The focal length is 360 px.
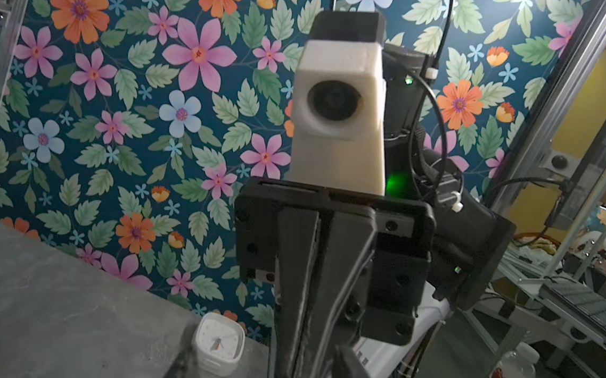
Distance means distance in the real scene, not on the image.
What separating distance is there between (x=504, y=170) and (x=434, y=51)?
0.260 m

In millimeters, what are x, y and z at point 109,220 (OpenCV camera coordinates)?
(-427, 65, 753)

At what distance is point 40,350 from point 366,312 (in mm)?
541

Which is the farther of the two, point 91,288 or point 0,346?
point 91,288

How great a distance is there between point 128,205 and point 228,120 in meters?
0.281

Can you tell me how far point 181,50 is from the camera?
674mm

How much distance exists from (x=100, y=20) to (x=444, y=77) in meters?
0.680

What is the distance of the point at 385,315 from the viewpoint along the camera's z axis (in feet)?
0.642

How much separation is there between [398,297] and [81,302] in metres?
0.624

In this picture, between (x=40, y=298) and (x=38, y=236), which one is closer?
(x=40, y=298)

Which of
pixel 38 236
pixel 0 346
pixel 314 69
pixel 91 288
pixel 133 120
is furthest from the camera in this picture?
pixel 38 236

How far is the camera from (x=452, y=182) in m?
0.368

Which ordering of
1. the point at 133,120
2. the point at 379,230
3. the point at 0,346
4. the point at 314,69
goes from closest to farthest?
the point at 314,69 < the point at 379,230 < the point at 0,346 < the point at 133,120

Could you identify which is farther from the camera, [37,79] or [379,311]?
[37,79]

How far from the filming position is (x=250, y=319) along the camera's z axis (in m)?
0.823

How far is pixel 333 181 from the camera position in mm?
192

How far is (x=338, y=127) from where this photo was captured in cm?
16.0

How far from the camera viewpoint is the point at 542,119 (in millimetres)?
713

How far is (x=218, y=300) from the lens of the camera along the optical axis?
81.1 cm

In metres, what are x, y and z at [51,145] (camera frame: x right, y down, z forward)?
(-0.534, -0.086, 0.706)

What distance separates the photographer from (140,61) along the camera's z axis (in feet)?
2.214

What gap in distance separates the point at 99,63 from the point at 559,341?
1.048 m

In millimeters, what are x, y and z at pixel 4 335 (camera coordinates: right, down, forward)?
(-434, 199, 491)
